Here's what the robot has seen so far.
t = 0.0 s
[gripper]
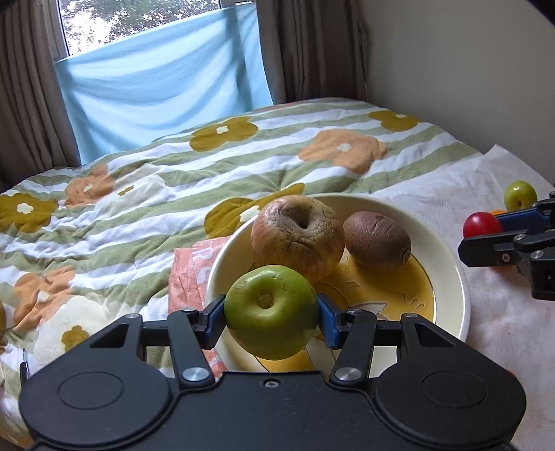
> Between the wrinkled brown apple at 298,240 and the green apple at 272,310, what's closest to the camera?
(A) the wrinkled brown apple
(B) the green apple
(B) the green apple
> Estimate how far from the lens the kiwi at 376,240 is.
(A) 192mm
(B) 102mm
(A) 192mm
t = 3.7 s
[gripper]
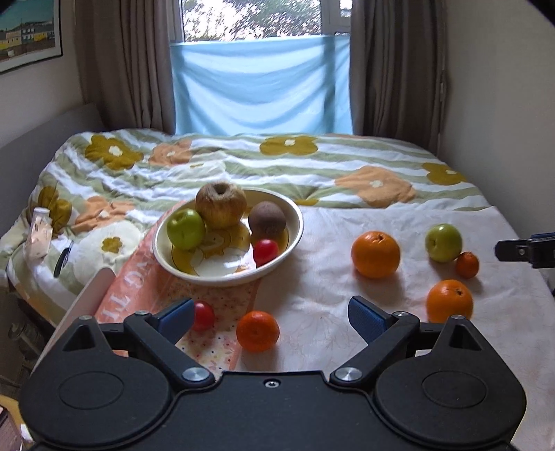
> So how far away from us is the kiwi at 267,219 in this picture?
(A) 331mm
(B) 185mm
(A) 331mm
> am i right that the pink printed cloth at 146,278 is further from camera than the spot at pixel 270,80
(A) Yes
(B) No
(B) No
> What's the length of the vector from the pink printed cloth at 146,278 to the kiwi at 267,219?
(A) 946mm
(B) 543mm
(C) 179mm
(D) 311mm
(C) 179mm
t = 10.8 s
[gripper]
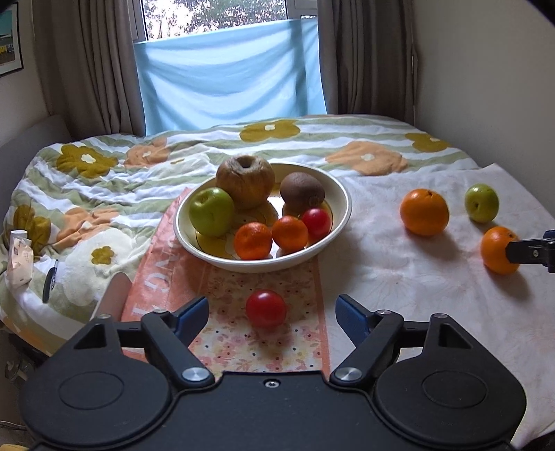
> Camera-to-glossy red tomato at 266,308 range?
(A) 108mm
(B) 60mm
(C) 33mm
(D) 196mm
(D) 196mm
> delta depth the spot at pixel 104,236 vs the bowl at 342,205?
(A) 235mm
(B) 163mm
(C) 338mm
(C) 338mm
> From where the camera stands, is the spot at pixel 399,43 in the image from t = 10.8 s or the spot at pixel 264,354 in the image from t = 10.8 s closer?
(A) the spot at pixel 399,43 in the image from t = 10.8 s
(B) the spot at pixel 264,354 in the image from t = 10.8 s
(B) the spot at pixel 264,354 in the image from t = 10.8 s
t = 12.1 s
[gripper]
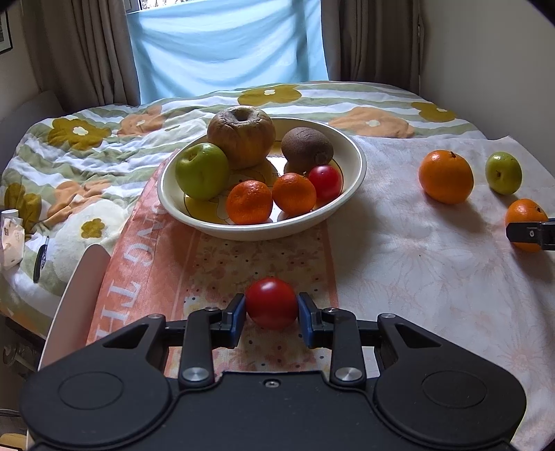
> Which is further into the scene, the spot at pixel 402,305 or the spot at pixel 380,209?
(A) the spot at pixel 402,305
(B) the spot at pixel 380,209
(B) the spot at pixel 380,209
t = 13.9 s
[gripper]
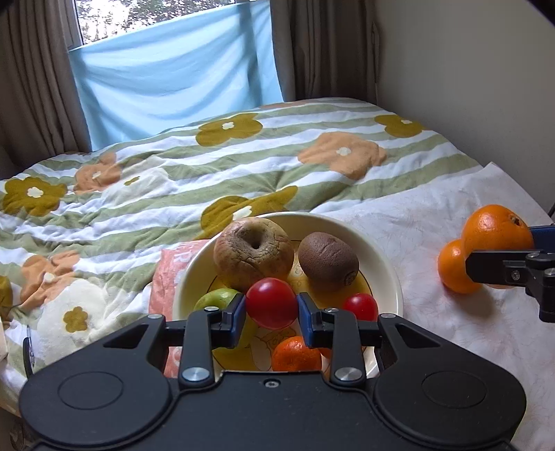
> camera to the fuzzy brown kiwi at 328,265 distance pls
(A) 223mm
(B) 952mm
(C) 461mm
(A) 223mm
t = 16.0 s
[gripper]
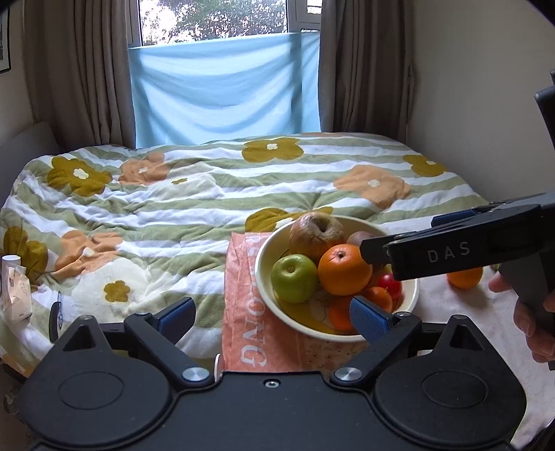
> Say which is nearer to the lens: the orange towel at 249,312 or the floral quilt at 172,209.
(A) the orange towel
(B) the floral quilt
(A) the orange towel
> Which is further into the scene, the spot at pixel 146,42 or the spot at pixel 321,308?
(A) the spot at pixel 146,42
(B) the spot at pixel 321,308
(A) the spot at pixel 146,42
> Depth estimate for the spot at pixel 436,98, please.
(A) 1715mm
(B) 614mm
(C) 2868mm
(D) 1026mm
(D) 1026mm
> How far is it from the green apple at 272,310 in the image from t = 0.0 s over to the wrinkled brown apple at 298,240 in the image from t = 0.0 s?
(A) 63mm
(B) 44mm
(A) 63mm
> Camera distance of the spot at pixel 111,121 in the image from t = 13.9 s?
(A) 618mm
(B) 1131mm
(B) 1131mm
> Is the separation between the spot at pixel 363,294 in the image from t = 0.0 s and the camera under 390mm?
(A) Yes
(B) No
(A) Yes
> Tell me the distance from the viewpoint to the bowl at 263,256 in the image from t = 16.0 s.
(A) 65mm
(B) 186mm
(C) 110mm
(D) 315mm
(D) 315mm
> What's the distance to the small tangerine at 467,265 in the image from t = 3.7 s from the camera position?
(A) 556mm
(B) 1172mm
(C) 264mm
(C) 264mm
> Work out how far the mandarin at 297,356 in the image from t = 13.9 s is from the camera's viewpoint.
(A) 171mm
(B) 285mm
(A) 171mm
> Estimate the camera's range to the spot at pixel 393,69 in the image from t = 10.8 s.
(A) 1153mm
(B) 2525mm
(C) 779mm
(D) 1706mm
(A) 1153mm
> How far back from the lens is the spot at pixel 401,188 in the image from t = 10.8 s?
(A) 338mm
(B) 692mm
(A) 338mm
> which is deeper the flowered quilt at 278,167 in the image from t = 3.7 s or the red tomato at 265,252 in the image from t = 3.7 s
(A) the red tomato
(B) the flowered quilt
(B) the flowered quilt
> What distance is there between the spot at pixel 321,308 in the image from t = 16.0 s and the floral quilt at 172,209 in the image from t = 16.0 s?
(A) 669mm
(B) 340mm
(A) 669mm
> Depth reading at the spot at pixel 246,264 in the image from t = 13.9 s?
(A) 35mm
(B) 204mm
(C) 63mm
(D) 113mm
(B) 204mm
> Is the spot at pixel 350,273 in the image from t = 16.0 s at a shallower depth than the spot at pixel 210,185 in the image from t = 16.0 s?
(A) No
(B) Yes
(B) Yes
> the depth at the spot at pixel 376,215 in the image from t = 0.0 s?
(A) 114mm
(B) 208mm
(B) 208mm
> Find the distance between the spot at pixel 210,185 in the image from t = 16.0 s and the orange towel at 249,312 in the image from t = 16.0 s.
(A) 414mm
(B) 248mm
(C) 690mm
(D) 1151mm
(C) 690mm
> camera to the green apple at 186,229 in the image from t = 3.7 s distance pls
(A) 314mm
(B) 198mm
(A) 314mm
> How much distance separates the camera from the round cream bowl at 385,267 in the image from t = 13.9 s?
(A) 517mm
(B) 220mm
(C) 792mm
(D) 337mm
(B) 220mm
